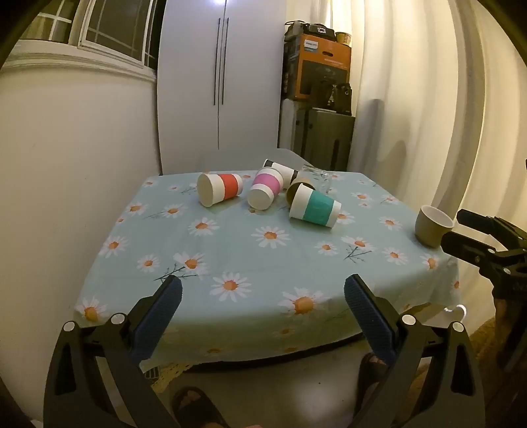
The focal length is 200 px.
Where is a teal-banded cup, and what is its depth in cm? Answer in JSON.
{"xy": [312, 205], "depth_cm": 37.8}
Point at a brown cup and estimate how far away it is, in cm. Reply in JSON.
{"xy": [432, 223], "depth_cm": 32.8}
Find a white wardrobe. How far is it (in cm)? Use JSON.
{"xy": [220, 49], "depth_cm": 112.2}
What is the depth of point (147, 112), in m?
1.16
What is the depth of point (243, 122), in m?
1.51
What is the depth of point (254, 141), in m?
1.62
